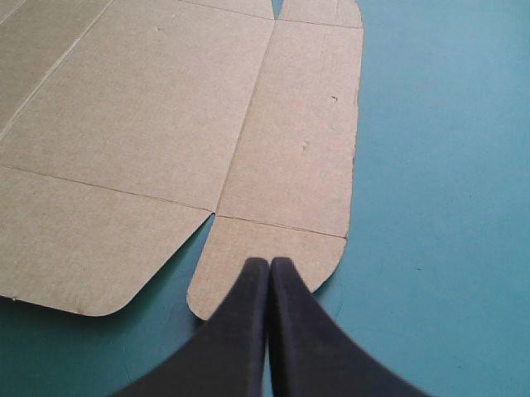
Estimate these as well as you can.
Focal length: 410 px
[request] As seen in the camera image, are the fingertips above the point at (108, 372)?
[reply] yes
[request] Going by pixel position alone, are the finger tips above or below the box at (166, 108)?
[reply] below
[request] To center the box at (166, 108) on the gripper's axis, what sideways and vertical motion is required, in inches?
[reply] left 3.5 in; up 0.1 in
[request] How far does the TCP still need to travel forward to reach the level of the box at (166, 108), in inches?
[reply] 10.1 in
